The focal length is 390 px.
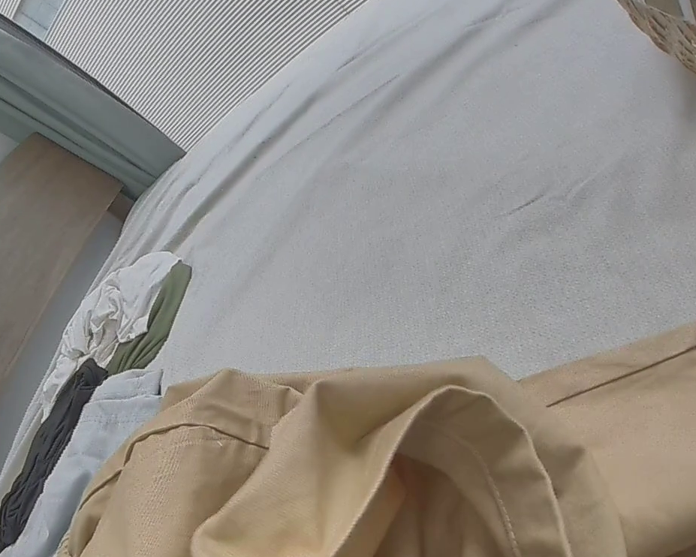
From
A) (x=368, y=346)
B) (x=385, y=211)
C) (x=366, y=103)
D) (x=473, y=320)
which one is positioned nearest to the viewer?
(x=473, y=320)

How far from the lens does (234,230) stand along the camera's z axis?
1.609 ft

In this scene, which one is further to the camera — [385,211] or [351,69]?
[351,69]

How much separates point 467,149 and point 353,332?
0.164 metres

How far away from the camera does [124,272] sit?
1.730 feet

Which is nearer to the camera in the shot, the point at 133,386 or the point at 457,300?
the point at 457,300

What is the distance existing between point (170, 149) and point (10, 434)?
3.358 ft

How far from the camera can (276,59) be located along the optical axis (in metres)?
1.154

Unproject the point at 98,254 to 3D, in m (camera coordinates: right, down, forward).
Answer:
(-0.808, -0.116, 1.133)

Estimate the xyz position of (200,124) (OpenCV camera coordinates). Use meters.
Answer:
(-0.463, -0.542, 1.263)

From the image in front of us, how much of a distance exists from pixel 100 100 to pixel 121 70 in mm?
138

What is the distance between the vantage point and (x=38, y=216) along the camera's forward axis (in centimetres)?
95.5

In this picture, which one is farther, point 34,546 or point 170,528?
point 34,546

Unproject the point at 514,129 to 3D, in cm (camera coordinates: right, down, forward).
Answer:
(12.1, -10.7, 28.4)

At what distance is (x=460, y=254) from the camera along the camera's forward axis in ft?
0.797

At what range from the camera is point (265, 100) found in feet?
2.973

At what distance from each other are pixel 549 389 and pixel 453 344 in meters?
0.056

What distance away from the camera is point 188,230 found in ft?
1.995

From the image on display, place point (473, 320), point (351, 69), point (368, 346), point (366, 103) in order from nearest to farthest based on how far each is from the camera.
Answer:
point (473, 320) → point (368, 346) → point (366, 103) → point (351, 69)

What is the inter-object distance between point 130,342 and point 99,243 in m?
0.912

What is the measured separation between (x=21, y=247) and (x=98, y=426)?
0.876 meters

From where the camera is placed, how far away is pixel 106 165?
47.48 inches

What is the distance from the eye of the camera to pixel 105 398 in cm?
36.1
